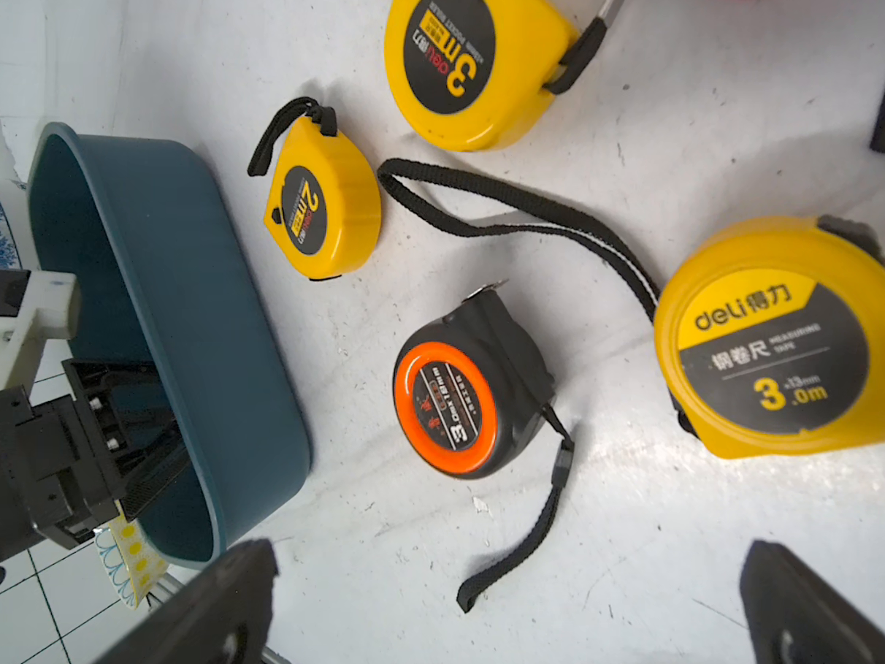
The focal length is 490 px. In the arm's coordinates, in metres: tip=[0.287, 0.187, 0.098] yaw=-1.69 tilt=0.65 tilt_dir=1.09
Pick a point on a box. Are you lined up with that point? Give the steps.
Box: pixel (182, 277)
Going straight down, the gripper lands at: (660, 401)
Error right in the picture ≈ -0.241 m
Error up in the picture ≈ 0.013 m
Picture right, in the arm's axes = (cos(yaw), sin(yaw)) = (cos(-1.69), sin(-1.69)) = (-0.119, -0.993)
Picture up, in the arm's axes = (-sin(yaw), cos(yaw)) = (0.993, -0.119)
Move = error right × picture right + error up × picture up = -0.241 × (-0.119, -0.993) + 0.013 × (0.993, -0.119) = (0.042, 0.238) m
New position = tip + move = (0.287, 0.187) + (0.042, 0.238) = (0.329, 0.425) m
Length of the move = √(0.042² + 0.238²) = 0.242 m
Lined up (within 0.02 m)? 0.242 ≥ 0.02, so no
